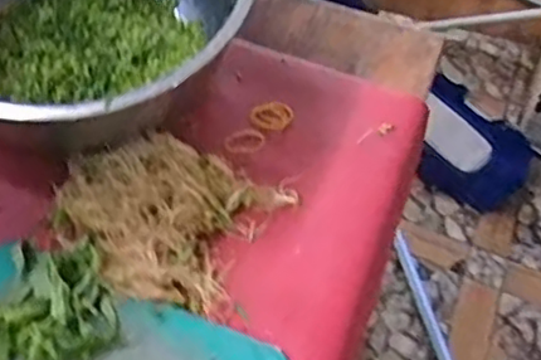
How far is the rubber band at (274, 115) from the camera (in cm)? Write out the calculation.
Edge pixels: (249, 117), (294, 117)
Physical span ≈ 4.9 cm
Span in the image = 294 − 249 = 45 px
Focal length ≈ 740 px
Distance from the camera = focal length × physical span ÷ span in the image = 740 × 4.9 ÷ 45 = 80.6 cm
